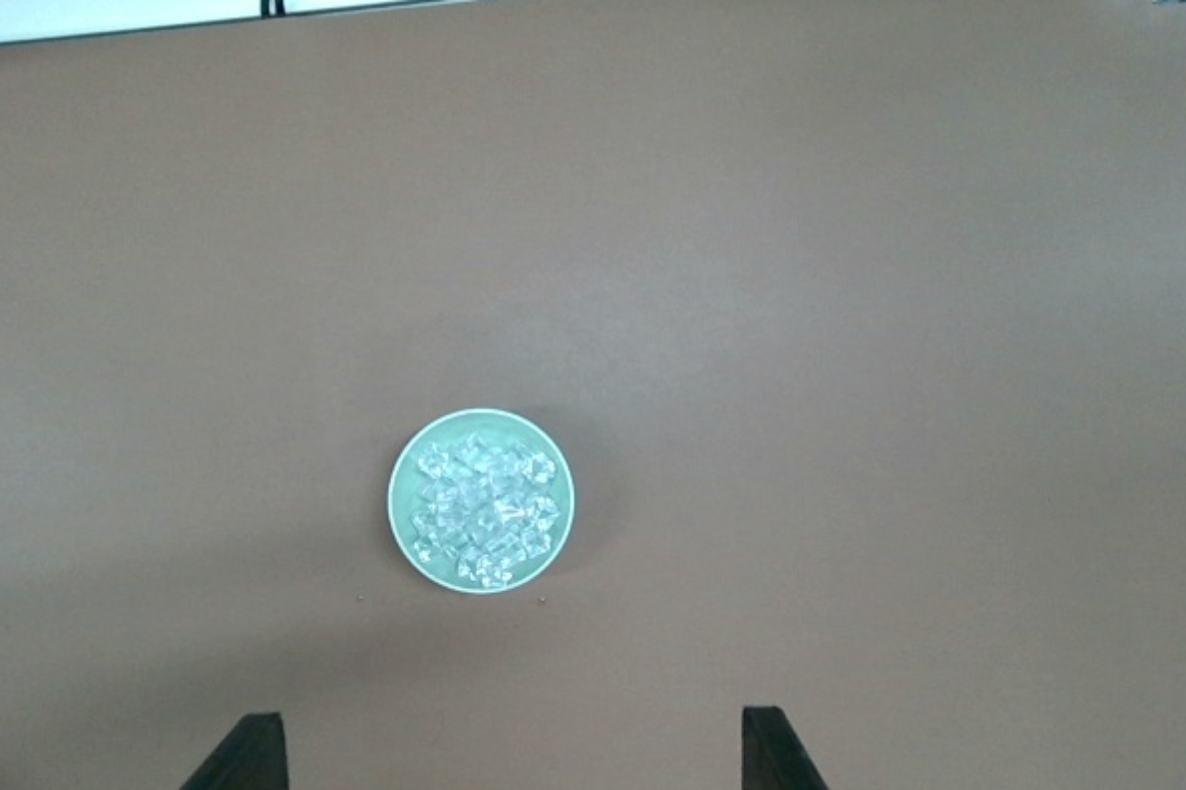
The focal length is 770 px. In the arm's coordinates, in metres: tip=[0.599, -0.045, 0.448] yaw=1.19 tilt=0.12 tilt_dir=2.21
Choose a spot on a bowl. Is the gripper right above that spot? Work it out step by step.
Bowl: at (405, 503)
Spot straight below the gripper: (512, 514)
Error right in the picture ~ -0.079 m
Error up in the picture ~ 0.011 m
Picture right, in the arm's axes = (cos(yaw), sin(yaw)) = (cos(1.19), sin(1.19)) = (0.372, 0.928)
Picture up, in the arm's axes = (-sin(yaw), cos(yaw)) = (-0.928, 0.372)
Move = error right * picture right + error up * picture up = -0.079 * (0.372, 0.928) + 0.011 * (-0.928, 0.372) = (-0.040, -0.069) m
Goal = tip + move = (0.599, -0.045) + (-0.040, -0.069) = (0.559, -0.114) m
Length of the move = sqrt((-0.040)**2 + (-0.069)**2) = 0.080 m
Lined up (within 0.02 m)? 0.080 >= 0.02, so no
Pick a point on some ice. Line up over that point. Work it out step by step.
Ice: at (483, 503)
Spot straight below the gripper: (512, 514)
Error right in the picture ~ -0.022 m
Error up in the picture ~ 0.009 m
Picture right, in the arm's axes = (cos(yaw), sin(yaw)) = (cos(1.19), sin(1.19)) = (0.372, 0.928)
Picture up, in the arm's axes = (-sin(yaw), cos(yaw)) = (-0.928, 0.372)
Move = error right * picture right + error up * picture up = -0.022 * (0.372, 0.928) + 0.009 * (-0.928, 0.372) = (-0.017, -0.017) m
Goal = tip + move = (0.599, -0.045) + (-0.017, -0.017) = (0.582, -0.062) m
Length of the move = sqrt((-0.017)**2 + (-0.017)**2) = 0.024 m
Lined up already (within 0.02 m)? 0.024 >= 0.02, so no
